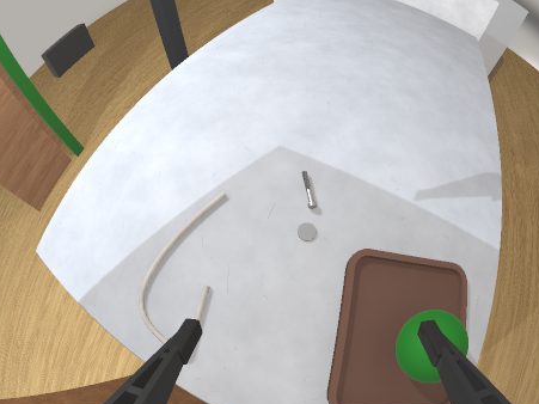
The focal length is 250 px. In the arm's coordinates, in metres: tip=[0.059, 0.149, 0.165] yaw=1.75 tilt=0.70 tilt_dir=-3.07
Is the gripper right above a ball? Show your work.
Ball: pixel (414, 350)
Spot straight below the gripper: (297, 326)
Gap right in the image ≈ 0.087 m
Gap up in the image ≈ -0.022 m
Image right, in the arm's axes = (cos(yaw), sin(yaw)) = (cos(1.75), sin(1.75)) = (-0.178, 0.984)
Image up, in the arm's axes = (-sin(yaw), cos(yaw)) = (-0.984, -0.178)
Move = gap right × image right + gap up × image up = 0.087 × (-0.178, 0.984) + (-0.022) × (-0.984, -0.178) = (0.006, 0.090) m
Goal = tip + move = (0.059, 0.149) + (0.006, 0.090) = (0.065, 0.239) m
Length of the move = √(0.006² + 0.090²) = 0.090 m
Lined up (within 0.02 m)? 0.090 ≥ 0.02, so no
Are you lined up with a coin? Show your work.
Coin: pixel (306, 232)
Spot straight below the gripper: (297, 326)
Gap right in the image ≈ 0.008 m
Gap up in the image ≈ 0.092 m
Image right, in the arm's axes = (cos(yaw), sin(yaw)) = (cos(1.75), sin(1.75)) = (-0.178, 0.984)
Image up, in the arm's axes = (-sin(yaw), cos(yaw)) = (-0.984, -0.178)
Move = gap right × image right + gap up × image up = 0.008 × (-0.178, 0.984) + 0.092 × (-0.984, -0.178) = (-0.092, -0.009) m
Goal = tip + move = (0.059, 0.149) + (-0.092, -0.009) = (-0.033, 0.140) m
Length of the move = √((-0.092)² + (-0.009)²) = 0.092 m
Lined up (within 0.02 m)? 0.092 ≥ 0.02, so no
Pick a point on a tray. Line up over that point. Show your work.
Tray: pixel (377, 325)
Spot straight below the gripper: (297, 326)
Gap right in the image ≈ 0.075 m
Gap up in the image ≈ 0.000 m
Image right, in the arm's axes = (cos(yaw), sin(yaw)) = (cos(1.75), sin(1.75)) = (-0.178, 0.984)
Image up, in the arm's axes = (-sin(yaw), cos(yaw)) = (-0.984, -0.178)
Move = gap right × image right + gap up × image up = 0.075 × (-0.178, 0.984) + 0.000 × (-0.984, -0.178) = (-0.013, 0.074) m
Goal = tip + move = (0.059, 0.149) + (-0.013, 0.074) = (0.046, 0.223) m
Length of the move = √((-0.013)² + 0.074²) = 0.075 m
Already lined up (within 0.02 m)? 0.075 ≥ 0.02, so no
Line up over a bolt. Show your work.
Bolt: pixel (308, 190)
Spot straight below the gripper: (297, 326)
Gap right in the image ≈ 0.009 m
Gap up in the image ≈ 0.136 m
Image right, in the arm's axes = (cos(yaw), sin(yaw)) = (cos(1.75), sin(1.75)) = (-0.178, 0.984)
Image up, in the arm's axes = (-sin(yaw), cos(yaw)) = (-0.984, -0.178)
Move = gap right × image right + gap up × image up = 0.009 × (-0.178, 0.984) + 0.136 × (-0.984, -0.178) = (-0.135, -0.015) m
Goal = tip + move = (0.059, 0.149) + (-0.135, -0.015) = (-0.076, 0.134) m
Length of the move = √((-0.135)² + (-0.015)²) = 0.136 m
Already lined up (within 0.02 m)? 0.136 ≥ 0.02, so no
